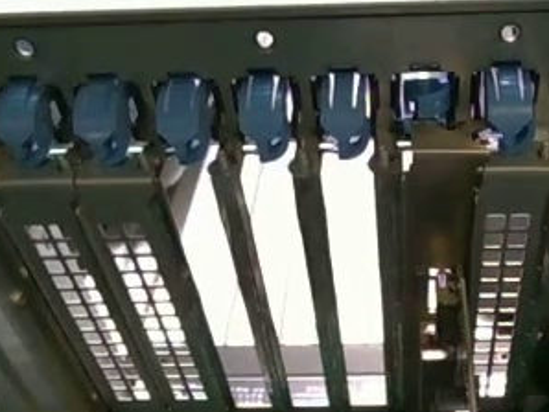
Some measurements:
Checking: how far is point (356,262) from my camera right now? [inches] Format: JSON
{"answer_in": 12.8}

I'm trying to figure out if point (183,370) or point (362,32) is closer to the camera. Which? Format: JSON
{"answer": "point (362,32)"}

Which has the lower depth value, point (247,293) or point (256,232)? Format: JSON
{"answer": "point (247,293)"}

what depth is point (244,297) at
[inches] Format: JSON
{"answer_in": 8.6}

